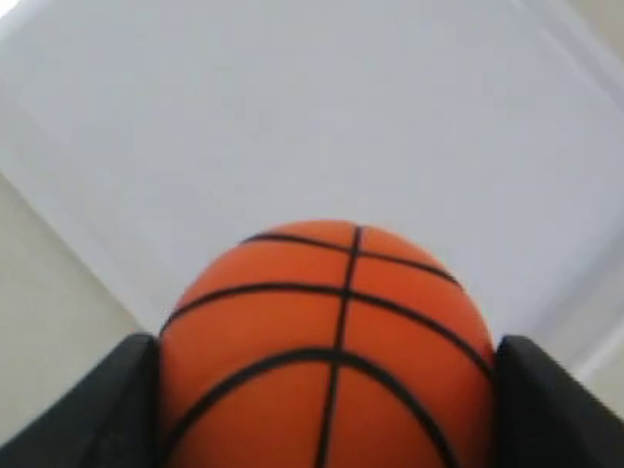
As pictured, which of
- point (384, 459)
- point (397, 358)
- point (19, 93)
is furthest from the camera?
point (19, 93)

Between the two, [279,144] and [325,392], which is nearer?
[325,392]

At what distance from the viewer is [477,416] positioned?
4.27 inches

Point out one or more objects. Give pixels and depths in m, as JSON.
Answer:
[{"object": "orange ball", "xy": [325, 414], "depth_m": 0.096}]

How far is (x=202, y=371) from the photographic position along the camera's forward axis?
10.5 centimetres

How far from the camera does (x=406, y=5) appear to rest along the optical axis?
0.943 ft

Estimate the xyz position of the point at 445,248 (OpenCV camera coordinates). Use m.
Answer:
(0.050, 0.006, 0.288)

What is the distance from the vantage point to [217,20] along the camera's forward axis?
0.922 ft

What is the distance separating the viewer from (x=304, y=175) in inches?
11.14

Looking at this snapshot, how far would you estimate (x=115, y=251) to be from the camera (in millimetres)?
277

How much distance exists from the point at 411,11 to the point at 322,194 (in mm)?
78

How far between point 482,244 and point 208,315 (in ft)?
0.643

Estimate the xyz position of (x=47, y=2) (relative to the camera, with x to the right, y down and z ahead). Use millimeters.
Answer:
(-96, -84, 276)

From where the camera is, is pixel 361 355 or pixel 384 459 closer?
pixel 384 459

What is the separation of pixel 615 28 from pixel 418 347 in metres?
0.237

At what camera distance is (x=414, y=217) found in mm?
287

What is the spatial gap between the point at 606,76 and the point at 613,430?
234 millimetres

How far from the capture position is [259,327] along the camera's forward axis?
0.105 meters
